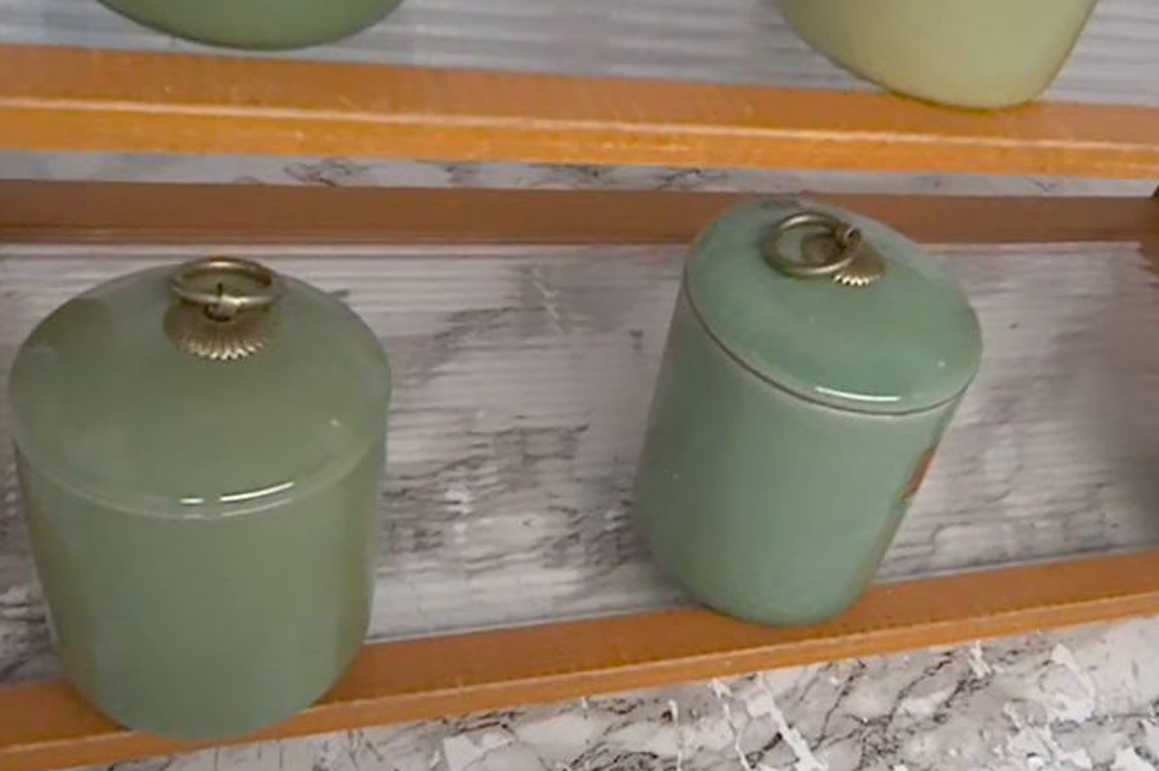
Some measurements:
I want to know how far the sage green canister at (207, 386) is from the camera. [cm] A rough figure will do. 23 cm
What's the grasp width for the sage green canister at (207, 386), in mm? 69 mm
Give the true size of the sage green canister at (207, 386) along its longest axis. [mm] 99 mm
